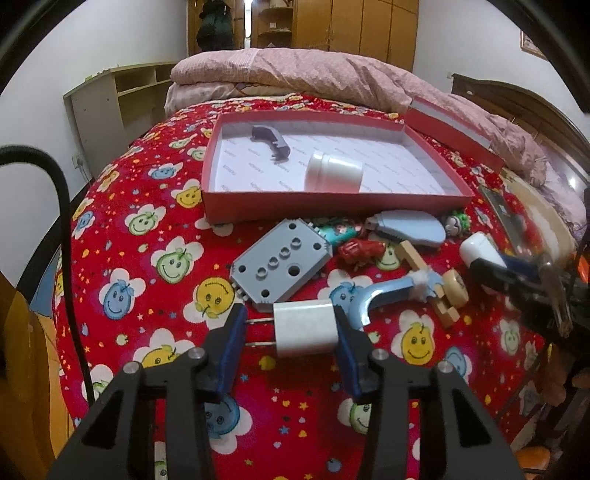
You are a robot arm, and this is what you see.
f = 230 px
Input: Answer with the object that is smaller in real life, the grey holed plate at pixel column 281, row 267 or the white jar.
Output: the white jar
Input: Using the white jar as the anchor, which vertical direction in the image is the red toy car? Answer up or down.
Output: down
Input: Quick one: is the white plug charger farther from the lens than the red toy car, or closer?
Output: closer
